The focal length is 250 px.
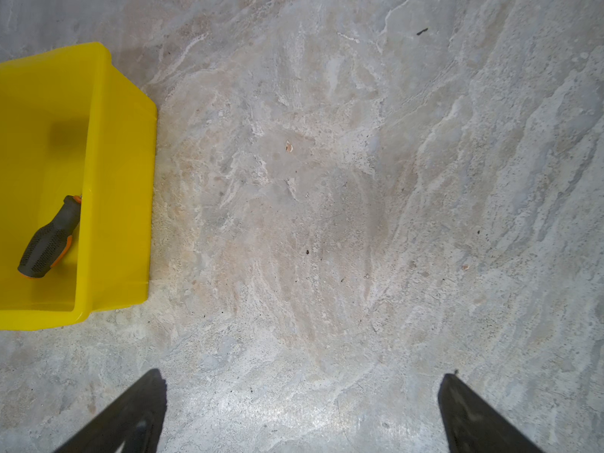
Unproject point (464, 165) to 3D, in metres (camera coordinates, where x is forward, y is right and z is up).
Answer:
(0.228, 0.148, 0.051)

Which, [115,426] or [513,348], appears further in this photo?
[513,348]

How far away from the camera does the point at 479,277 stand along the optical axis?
0.210 m

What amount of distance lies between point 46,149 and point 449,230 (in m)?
0.482

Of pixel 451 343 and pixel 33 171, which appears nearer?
pixel 451 343

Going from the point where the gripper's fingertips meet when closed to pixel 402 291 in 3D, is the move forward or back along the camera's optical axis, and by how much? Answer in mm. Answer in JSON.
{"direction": "forward", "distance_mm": 130}

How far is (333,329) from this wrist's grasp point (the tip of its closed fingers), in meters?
0.146

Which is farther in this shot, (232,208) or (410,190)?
(232,208)

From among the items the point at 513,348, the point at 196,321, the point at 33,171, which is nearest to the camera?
the point at 513,348

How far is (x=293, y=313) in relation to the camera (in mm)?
243

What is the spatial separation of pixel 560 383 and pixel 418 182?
7.25 inches

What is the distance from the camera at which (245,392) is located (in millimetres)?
241

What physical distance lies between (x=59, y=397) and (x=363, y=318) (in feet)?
1.161

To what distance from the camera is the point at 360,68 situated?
26.8 centimetres

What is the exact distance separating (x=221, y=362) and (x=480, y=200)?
0.282 m

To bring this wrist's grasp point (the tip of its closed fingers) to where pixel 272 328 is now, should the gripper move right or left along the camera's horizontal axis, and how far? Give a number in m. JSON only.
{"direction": "left", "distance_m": 0.031}

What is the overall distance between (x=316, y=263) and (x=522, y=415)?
199mm

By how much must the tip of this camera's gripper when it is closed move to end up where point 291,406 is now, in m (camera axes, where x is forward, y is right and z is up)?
(0.137, -0.011, -0.102)

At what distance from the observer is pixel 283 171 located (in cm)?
27.0

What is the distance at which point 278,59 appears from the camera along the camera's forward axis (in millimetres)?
294

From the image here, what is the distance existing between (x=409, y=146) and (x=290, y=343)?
0.210m

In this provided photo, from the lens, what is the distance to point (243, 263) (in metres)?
0.264

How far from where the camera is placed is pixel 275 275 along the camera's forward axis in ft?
0.831

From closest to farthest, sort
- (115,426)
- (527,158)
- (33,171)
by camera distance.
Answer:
1. (115,426)
2. (527,158)
3. (33,171)

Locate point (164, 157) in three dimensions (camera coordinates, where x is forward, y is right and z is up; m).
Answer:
(0.308, -0.161, 0.074)

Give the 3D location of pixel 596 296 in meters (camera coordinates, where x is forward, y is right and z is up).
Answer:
(0.188, 0.231, -0.051)

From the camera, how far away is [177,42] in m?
0.333
